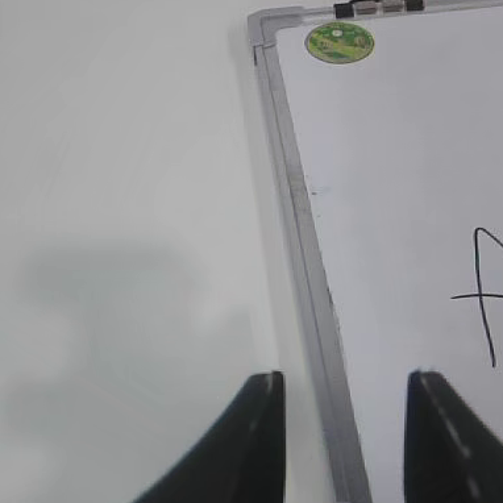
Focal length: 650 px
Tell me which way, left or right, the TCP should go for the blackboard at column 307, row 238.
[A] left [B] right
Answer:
A
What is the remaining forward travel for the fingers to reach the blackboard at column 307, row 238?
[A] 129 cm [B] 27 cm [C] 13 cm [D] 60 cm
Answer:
B
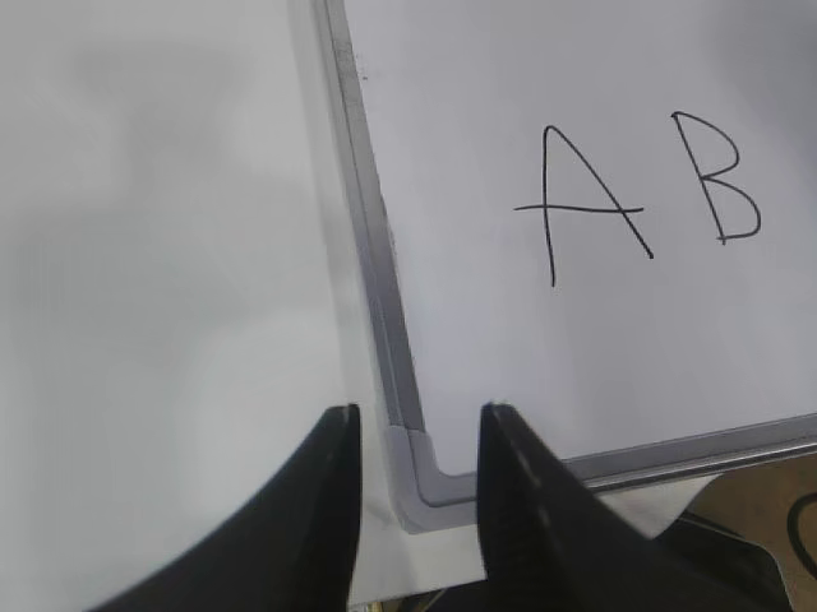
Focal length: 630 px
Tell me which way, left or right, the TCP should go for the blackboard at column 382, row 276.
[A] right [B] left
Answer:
B
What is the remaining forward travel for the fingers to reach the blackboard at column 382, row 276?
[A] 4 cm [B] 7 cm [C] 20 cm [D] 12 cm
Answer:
C
